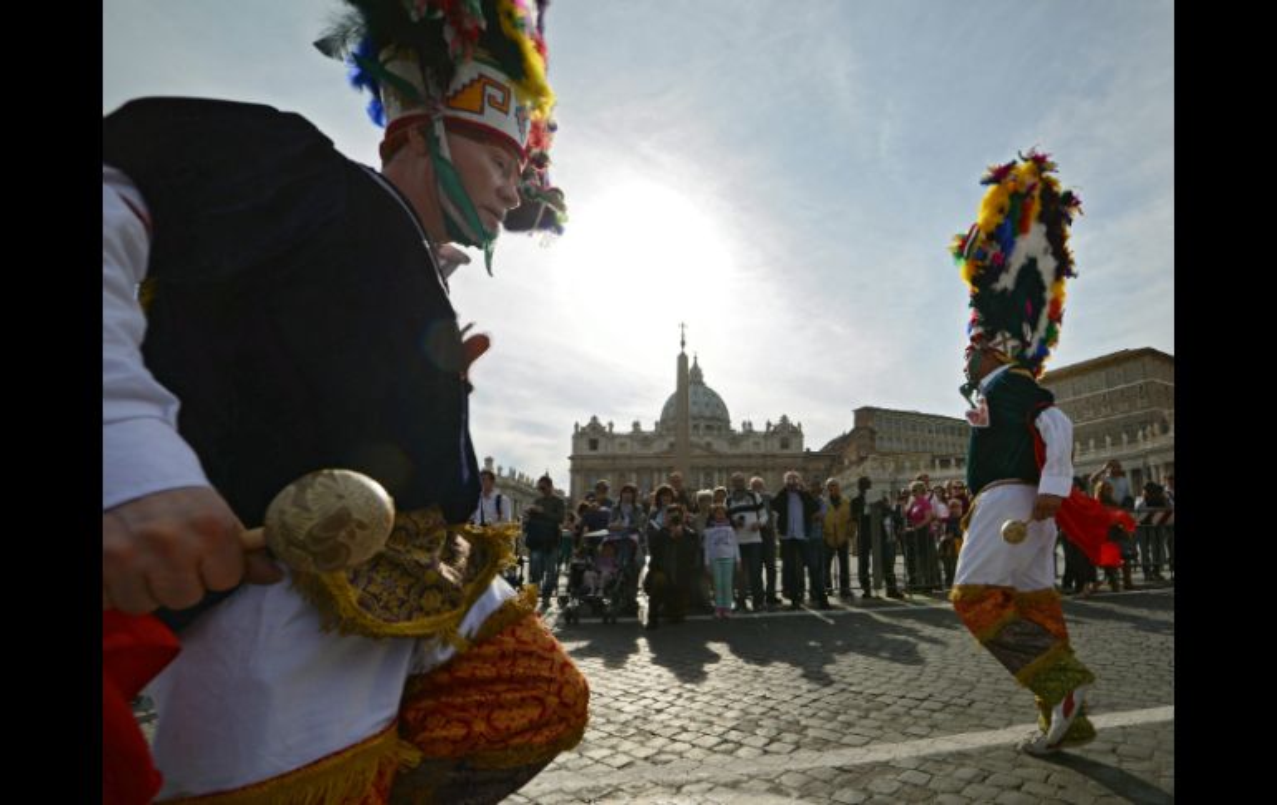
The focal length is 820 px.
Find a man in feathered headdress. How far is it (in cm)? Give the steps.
Location: (1017, 442)
Opposite edges: (1012, 163), (1027, 751)
Size in pixels = sqrt((1027 - 1012)**2 + (751 - 163)**2) = 588 px
Actual size ~ 204.8 cm
Distance from the camera = focal length * actual size / size in pixels = 820 * 204.8 / 588 = 285.6 cm
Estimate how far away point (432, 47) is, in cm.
137.0
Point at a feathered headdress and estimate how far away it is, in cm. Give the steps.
Location: (1019, 261)
Opposite edges: (1012, 362), (1030, 151)
Size in pixels = sqrt((1030 - 1012)**2 + (362 - 151)**2) = 212 px
Actual size ~ 84.6 cm
Distance from the camera = focal length * actual size / size in pixels = 820 * 84.6 / 212 = 327.2 cm
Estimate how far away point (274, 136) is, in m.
1.118
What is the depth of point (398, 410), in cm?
118.8
